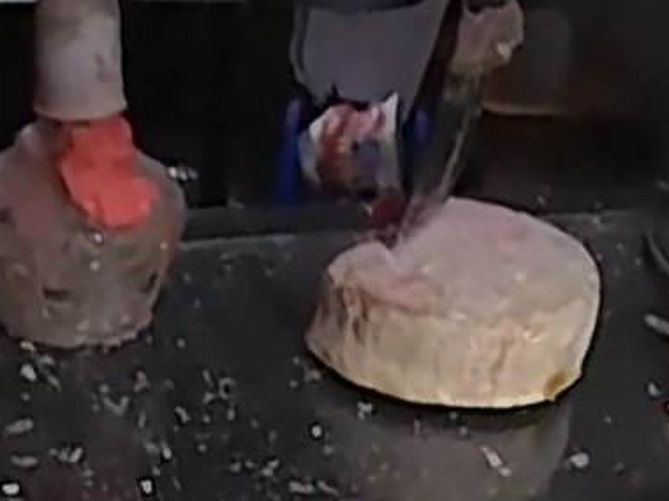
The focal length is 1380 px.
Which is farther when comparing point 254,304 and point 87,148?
point 254,304

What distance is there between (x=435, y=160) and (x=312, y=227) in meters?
0.121

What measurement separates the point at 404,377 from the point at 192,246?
13.5 centimetres

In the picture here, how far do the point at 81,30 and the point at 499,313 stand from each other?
15.8 cm

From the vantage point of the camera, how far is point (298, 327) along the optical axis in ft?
1.588

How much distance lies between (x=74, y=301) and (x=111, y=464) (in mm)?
72

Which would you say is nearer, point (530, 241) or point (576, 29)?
point (530, 241)

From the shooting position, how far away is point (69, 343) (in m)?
0.464

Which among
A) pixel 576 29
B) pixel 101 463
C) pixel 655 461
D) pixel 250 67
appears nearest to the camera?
pixel 101 463

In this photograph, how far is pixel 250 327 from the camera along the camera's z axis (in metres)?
0.485

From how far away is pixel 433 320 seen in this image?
0.438 metres

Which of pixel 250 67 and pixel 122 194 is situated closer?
pixel 122 194

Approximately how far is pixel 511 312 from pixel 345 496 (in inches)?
3.24

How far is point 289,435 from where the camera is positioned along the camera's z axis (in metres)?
0.432

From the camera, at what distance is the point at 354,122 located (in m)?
0.955

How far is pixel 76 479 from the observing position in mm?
404

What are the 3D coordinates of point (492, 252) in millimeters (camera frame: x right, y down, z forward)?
(54, 1, 481)

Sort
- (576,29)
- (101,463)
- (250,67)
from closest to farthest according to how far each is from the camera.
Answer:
(101,463) → (250,67) → (576,29)

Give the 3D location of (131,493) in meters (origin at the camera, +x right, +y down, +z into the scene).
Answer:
(-0.059, 0.071, 0.398)

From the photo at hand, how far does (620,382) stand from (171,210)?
16.6cm

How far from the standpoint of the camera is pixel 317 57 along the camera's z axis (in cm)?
91.8

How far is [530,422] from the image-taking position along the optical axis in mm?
461

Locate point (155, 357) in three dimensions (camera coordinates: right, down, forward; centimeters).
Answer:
(-6.0, 3.6, 45.9)
